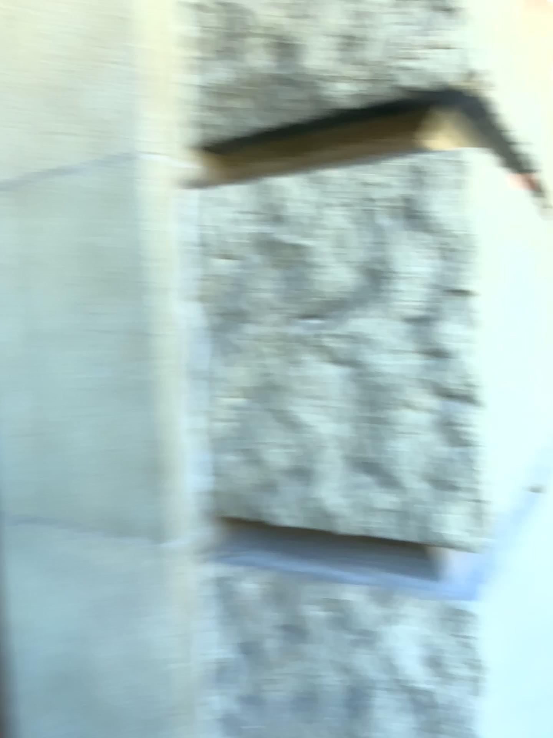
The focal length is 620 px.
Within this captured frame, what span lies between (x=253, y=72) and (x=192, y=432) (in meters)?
0.47

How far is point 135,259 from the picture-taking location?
0.81 meters

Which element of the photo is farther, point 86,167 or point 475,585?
point 86,167

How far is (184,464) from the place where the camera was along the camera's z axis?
2.79 ft

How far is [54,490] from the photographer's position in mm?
919

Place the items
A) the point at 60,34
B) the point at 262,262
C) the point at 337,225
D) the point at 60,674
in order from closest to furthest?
the point at 337,225
the point at 262,262
the point at 60,34
the point at 60,674

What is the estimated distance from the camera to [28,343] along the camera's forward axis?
92 centimetres

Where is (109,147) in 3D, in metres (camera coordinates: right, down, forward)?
(-0.22, -0.29, 0.81)

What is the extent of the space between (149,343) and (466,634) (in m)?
0.52

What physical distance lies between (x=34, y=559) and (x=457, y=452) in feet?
2.19

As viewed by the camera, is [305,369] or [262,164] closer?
[305,369]

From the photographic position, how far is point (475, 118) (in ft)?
2.59

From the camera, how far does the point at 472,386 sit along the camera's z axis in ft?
2.24

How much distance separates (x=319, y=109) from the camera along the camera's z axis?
738mm

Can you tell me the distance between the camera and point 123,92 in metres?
0.79

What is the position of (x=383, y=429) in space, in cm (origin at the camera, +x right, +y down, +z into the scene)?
(12, 7, 73)

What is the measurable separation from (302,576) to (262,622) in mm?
96

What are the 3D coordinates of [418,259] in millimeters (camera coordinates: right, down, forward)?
(155, -119, 688)

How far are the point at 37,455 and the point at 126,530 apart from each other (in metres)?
0.19

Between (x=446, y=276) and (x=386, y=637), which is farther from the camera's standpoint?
(x=386, y=637)

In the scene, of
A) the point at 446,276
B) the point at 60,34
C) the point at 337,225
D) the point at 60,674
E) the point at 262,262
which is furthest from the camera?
the point at 60,674

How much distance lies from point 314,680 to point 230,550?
20 cm

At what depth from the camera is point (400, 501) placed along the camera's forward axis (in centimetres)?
72
